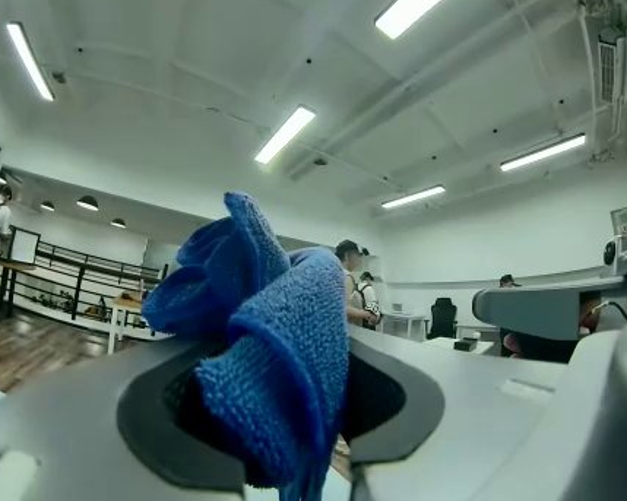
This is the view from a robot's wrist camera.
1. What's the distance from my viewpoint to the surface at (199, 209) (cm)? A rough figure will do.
Roughly 328 cm.
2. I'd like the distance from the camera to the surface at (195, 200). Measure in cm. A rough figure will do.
It's about 322 cm away.
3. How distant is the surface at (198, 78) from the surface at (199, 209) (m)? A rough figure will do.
That's roughly 2.03 m.
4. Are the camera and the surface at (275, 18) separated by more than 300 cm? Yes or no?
No
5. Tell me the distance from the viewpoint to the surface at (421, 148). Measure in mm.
Roughly 3149 mm.
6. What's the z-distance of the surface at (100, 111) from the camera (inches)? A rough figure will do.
The depth is 84 in.
